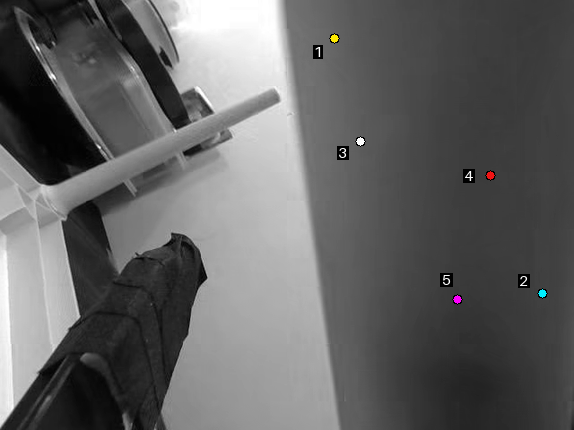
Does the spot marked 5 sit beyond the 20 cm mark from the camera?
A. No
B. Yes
A.
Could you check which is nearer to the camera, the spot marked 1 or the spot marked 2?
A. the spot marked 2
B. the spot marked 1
A.
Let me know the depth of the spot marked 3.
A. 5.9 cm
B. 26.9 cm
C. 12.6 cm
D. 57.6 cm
C.
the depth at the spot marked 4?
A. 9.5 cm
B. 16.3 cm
A.
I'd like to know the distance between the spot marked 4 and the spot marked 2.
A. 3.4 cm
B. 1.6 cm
A.
